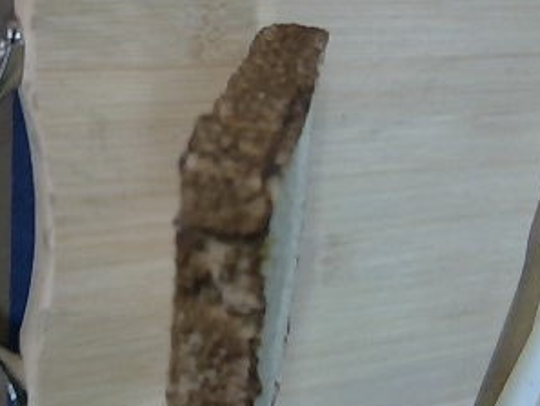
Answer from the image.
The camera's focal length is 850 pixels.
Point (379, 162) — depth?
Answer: Approx. 26.8 centimetres.
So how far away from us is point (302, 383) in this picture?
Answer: Approx. 29.0 centimetres.
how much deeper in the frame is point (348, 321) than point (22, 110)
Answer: Approx. 6.7 centimetres.
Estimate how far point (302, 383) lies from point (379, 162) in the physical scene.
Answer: Approx. 8.0 centimetres.
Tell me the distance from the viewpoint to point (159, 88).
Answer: Approx. 22.5 centimetres.
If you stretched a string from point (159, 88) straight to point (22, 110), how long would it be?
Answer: Approx. 3.7 centimetres.
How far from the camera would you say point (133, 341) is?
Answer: Approx. 25.3 centimetres.
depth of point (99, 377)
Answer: Approx. 25.2 centimetres.
